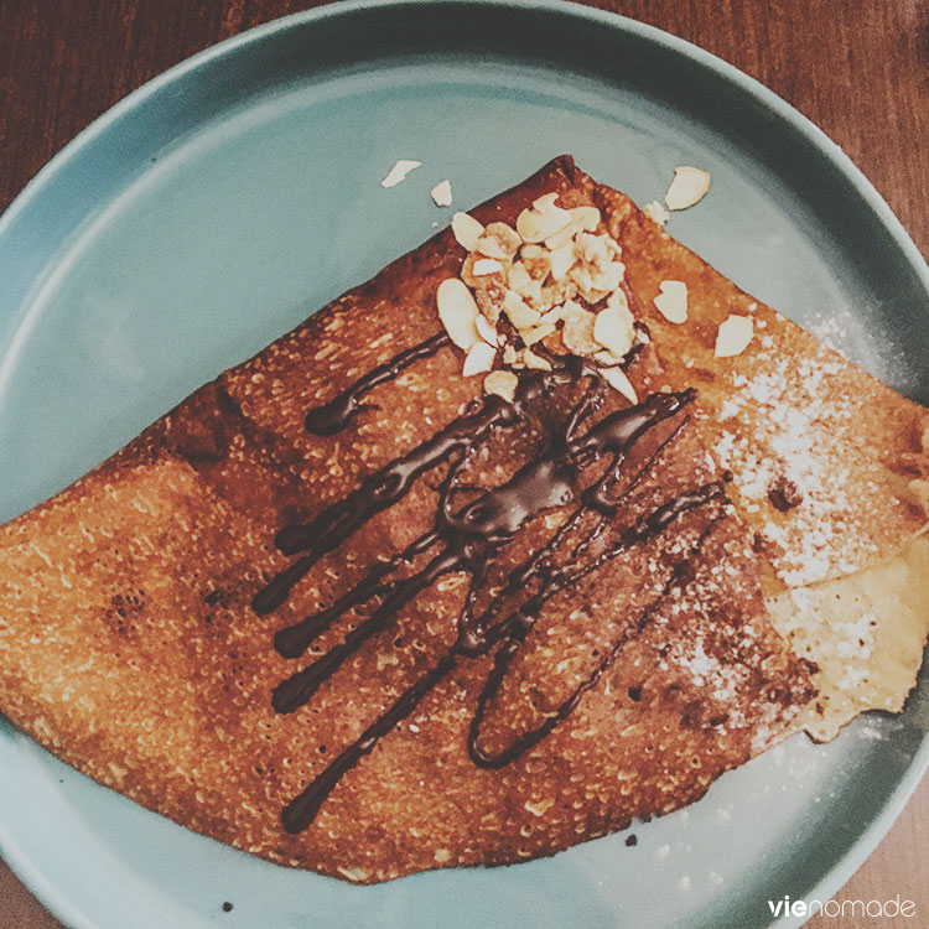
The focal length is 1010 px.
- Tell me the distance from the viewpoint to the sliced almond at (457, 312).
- Depth: 27 cm.
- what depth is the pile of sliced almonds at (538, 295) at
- Looks like 27 cm.
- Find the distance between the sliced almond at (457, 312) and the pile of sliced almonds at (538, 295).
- About 2 cm, straight-line.
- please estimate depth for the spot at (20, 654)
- Roughly 28 cm.
